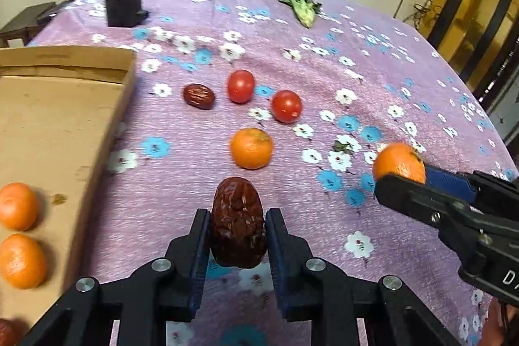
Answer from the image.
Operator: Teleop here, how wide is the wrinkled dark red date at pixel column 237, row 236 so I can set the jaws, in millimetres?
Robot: 24 mm
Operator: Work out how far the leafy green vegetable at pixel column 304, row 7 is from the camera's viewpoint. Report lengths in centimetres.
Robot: 42.5 cm
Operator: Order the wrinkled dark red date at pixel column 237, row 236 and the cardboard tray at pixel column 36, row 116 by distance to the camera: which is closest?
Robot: the wrinkled dark red date
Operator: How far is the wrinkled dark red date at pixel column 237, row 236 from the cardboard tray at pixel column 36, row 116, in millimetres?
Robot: 218 mm
